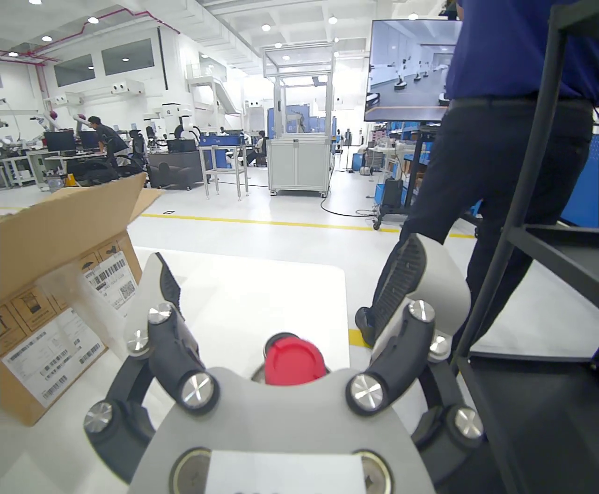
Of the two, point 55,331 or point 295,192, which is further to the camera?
point 295,192

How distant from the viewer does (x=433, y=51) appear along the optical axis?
1.680m

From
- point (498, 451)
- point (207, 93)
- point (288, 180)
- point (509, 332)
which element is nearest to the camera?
point (498, 451)

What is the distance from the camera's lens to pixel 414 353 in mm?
67

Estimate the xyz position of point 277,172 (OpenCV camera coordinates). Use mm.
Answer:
(-257, -961, 3405)

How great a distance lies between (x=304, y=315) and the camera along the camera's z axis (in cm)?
39.6

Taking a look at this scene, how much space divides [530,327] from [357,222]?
1.594 metres

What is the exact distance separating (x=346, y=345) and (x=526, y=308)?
4.865 ft

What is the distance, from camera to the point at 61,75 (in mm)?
5081

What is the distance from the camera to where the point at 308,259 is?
1.738 meters

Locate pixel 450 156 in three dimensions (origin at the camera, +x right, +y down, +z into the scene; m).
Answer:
(0.424, -0.216, 0.581)

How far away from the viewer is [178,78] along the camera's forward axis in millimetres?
4933

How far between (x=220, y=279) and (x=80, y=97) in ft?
25.970

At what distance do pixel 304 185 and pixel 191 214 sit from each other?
1654 mm

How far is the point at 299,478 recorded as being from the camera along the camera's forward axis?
0.136 feet

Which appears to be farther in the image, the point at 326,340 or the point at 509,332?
the point at 509,332

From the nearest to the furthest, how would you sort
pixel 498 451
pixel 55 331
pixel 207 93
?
pixel 55 331, pixel 498 451, pixel 207 93

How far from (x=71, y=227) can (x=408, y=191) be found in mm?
2631

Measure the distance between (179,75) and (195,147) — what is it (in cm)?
234.9

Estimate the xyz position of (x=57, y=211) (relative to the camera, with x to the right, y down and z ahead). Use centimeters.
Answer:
(-24.1, -2.5, 21.2)

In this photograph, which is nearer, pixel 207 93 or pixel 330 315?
pixel 330 315

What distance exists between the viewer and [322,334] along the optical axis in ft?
1.173

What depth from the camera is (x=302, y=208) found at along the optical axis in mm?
2860
